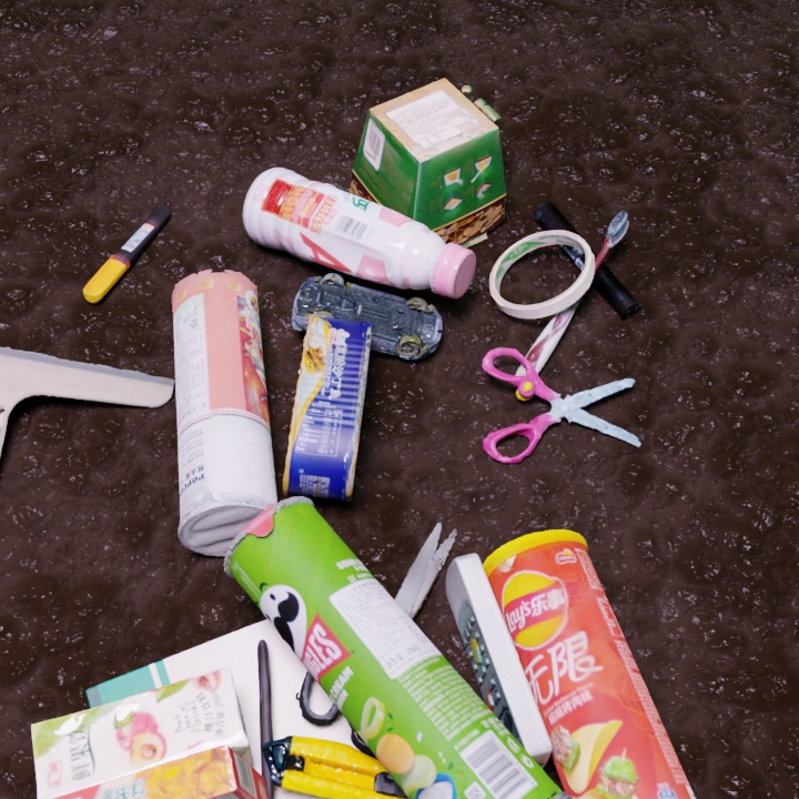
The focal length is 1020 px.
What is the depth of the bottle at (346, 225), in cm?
83.0
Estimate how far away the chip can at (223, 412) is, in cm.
74.6
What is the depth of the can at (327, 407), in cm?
74.3
